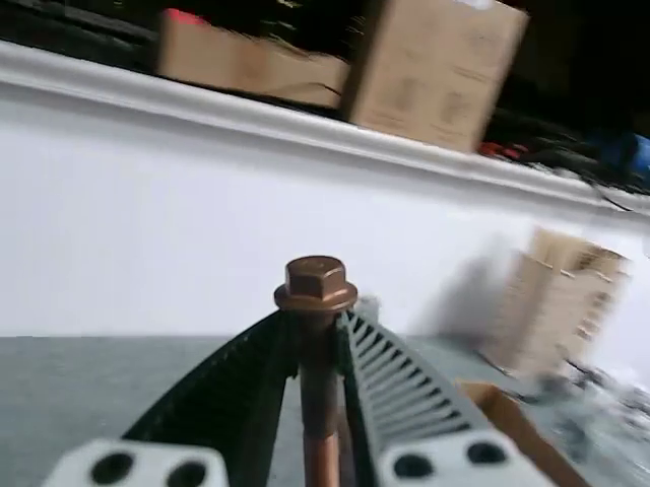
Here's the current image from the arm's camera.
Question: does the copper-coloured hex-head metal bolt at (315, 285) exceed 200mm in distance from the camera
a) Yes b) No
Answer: b) No

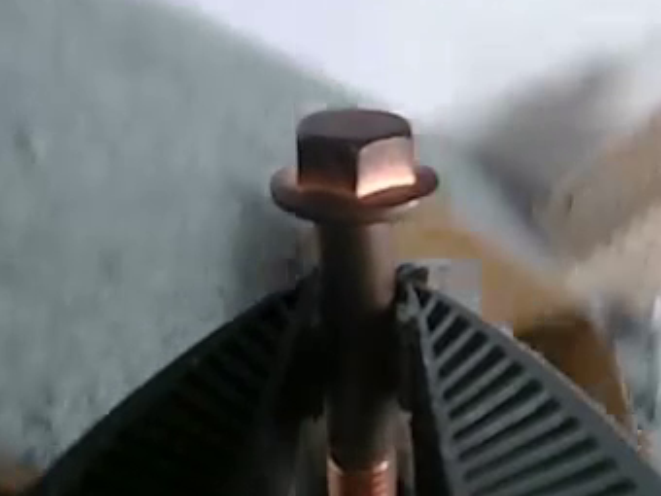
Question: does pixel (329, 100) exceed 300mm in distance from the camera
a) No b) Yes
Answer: b) Yes

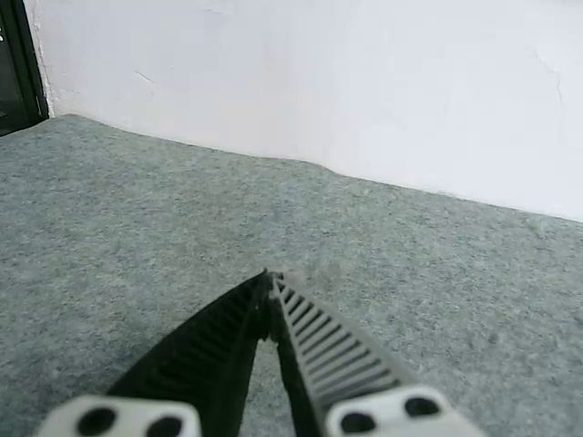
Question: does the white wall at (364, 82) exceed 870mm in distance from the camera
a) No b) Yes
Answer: a) No

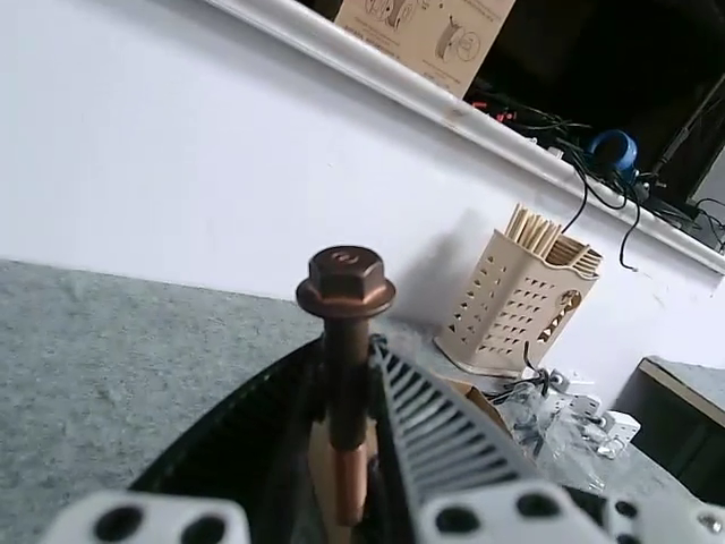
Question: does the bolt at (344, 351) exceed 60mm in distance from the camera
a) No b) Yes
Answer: b) Yes

